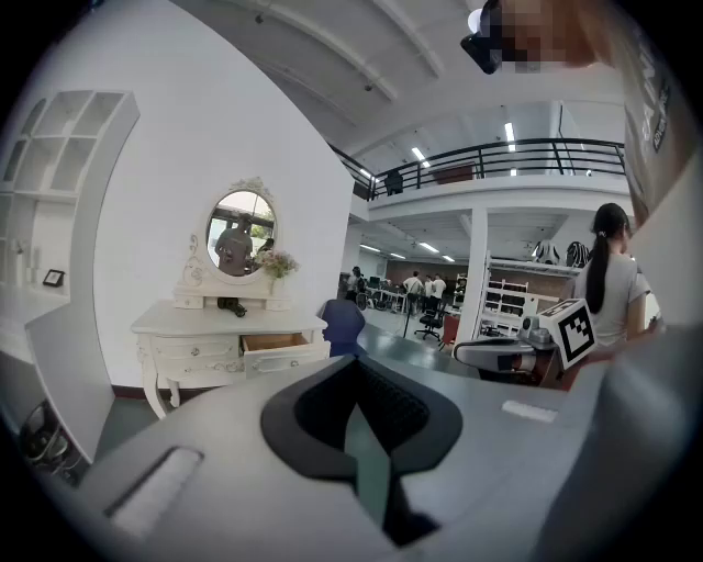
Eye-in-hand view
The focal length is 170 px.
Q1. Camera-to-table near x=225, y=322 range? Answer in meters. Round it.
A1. 0.7 metres

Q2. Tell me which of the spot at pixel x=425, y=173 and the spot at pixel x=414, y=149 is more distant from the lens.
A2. The spot at pixel x=414, y=149

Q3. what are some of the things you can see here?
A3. dressing table, mirror, flowers, shelves, chairs, railing, people

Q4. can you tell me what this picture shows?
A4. a fisheye view from a gripper in a big indoor space, with a white vanity against a wall on the left and people around a work area on the right.

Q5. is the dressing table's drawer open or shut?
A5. one of its drawers is pulled open.

